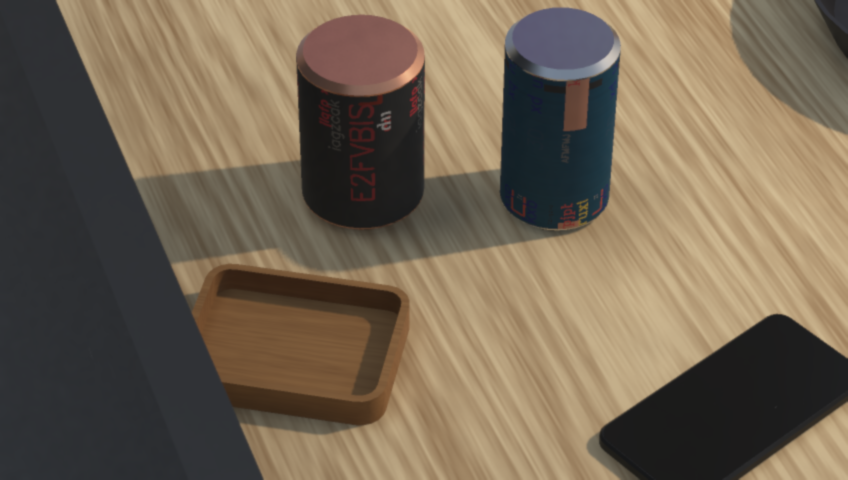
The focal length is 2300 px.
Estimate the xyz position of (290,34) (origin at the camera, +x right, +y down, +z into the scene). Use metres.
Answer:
(-0.088, -0.135, 1.512)

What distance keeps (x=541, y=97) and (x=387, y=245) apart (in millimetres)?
136

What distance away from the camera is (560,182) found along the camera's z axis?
1.341m

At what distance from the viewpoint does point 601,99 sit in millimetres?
1309

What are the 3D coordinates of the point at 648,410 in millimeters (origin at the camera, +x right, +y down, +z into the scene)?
(122, 93, 1253)

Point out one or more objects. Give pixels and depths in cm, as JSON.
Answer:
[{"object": "can", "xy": [558, 117], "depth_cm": 130.8}]

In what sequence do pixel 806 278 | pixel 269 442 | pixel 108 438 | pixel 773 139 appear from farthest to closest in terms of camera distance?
1. pixel 773 139
2. pixel 806 278
3. pixel 269 442
4. pixel 108 438

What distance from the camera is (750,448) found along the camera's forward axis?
123.3 cm

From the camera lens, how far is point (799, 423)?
124.7 centimetres

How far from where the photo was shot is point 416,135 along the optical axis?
1342 millimetres

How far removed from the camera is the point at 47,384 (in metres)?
0.976

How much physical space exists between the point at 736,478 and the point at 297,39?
45.7cm

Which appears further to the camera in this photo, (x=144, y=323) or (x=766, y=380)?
(x=766, y=380)

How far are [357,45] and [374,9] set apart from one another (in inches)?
8.34

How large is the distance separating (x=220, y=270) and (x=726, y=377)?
0.293 m

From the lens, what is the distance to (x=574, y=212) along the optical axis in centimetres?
135.9

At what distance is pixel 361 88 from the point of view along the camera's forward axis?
1298mm

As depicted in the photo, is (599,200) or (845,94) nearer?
(599,200)
